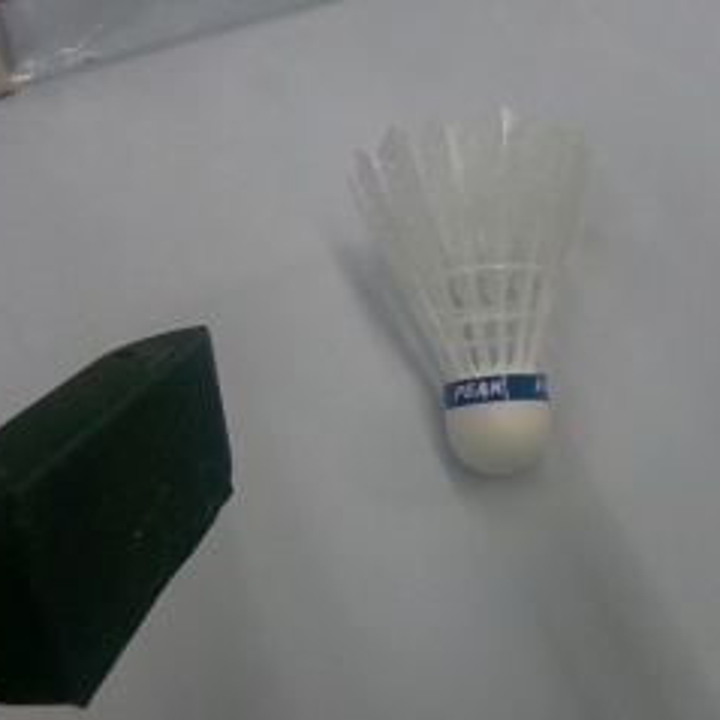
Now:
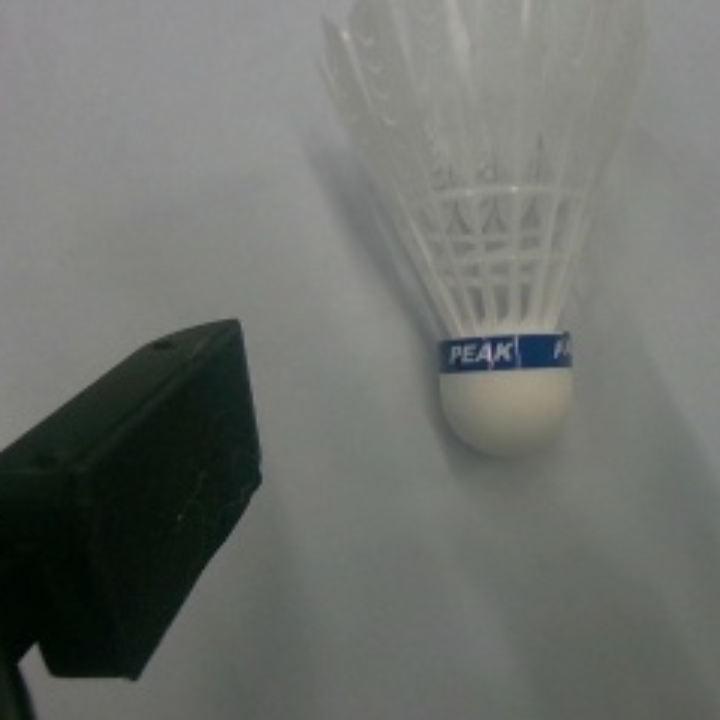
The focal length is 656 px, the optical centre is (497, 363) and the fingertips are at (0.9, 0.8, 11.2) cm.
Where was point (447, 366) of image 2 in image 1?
[452, 402]
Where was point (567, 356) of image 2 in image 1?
[545, 392]
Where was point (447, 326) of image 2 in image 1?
[449, 376]
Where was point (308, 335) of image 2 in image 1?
[334, 389]
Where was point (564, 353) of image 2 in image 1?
[543, 390]
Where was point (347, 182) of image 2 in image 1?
[365, 270]
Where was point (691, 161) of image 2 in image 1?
[634, 248]
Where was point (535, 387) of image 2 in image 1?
[520, 415]
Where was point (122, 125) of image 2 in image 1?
[181, 230]
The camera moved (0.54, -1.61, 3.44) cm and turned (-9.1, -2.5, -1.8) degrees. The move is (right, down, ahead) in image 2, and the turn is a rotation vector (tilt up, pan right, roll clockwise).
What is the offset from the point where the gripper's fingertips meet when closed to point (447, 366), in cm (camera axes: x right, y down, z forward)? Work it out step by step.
Match in image 1: (452, 402)
Lens distortion: small
Corrected for the turn = (452, 402) rotated by (9.1, 2.5, 1.8) degrees = (481, 297)
Shift in y = 297 - 366 = -69 px
Pixels from centre = 297 - 363 = -66 px
Depth = (focal length * move down - pixels from centre * move ahead) / shift = (656 * (-1.61) - (-66) * 3.44) / (-69) = (-1056.16 - (-227.04)) / (-69) = -829.12 / (-69) = 12.0 cm
Right of the camera = (x - centre x) * depth / focal length = (447 - 497) * 12.0 / 656 = -0.9 cm
Down from the camera = (y - centre y) * depth / focal length = (366 - 363) * 12.0 / 656 = 0.1 cm
From the fingertips = (right, down, depth) - fingertips = (-0.9, 0.1, 12.0) - (0.9, 0.8, 11.2) = (-1.8, -0.7, 0.8) cm
Between the fingers? maybe
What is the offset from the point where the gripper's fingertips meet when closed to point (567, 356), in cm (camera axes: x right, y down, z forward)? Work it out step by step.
Match in image 1: (545, 392)
Lens distortion: small
Corrected for the turn = (545, 392) rotated by (9.1, 2.5, 1.8) degrees = (575, 289)
Shift in y = 289 - 356 = -67 px
Pixels from centre = 289 - 363 = -74 px
Depth = (focal length * move down - pixels from centre * move ahead) / shift = (656 * (-1.61) - (-74) * 3.44) / (-67) = (-1056.16 - (-254.56)) / (-67) = -801.6 / (-67) = 12.0 cm
Right of the camera = (x - centre x) * depth / focal length = (567 - 497) * 12.0 / 656 = 1.3 cm
Down from the camera = (y - centre y) * depth / focal length = (356 - 363) * 12.0 / 656 = -0.1 cm
From the fingertips = (right, down, depth) - fingertips = (1.3, -0.1, 12.0) - (0.9, 0.8, 11.2) = (0.4, -0.9, 0.8) cm
Between the fingers? maybe
